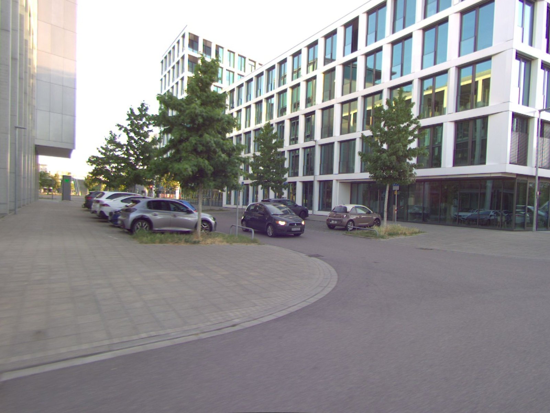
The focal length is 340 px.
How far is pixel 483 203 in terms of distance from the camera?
46.7m

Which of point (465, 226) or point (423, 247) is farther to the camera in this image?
point (465, 226)

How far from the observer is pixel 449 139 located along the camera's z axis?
22575 millimetres

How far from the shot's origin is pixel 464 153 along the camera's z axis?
21926 mm

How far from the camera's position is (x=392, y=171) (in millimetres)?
17318

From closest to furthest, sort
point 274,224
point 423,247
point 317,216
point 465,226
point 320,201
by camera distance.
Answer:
point 423,247 < point 274,224 < point 465,226 < point 317,216 < point 320,201

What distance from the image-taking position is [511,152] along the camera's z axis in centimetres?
2063

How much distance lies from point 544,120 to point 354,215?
559 inches

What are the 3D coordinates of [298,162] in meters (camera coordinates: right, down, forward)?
(2.51, -4.47, 36.01)

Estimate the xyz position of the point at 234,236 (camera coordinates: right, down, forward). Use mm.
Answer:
(-1538, 1085, 12868)

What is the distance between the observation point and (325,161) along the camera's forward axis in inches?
1304

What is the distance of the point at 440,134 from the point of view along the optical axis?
2288 centimetres

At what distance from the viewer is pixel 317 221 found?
23.3 m

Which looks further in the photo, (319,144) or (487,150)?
(319,144)

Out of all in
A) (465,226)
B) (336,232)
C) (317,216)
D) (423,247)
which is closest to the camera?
(423,247)

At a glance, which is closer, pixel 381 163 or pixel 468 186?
pixel 381 163

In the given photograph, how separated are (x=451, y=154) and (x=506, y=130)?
343cm

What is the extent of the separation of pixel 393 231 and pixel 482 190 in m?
37.0

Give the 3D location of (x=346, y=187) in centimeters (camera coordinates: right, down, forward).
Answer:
(685, -175, 3223)

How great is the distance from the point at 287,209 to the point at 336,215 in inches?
177

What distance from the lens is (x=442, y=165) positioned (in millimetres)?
22708

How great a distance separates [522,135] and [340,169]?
544 inches

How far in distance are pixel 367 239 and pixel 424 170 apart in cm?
1177
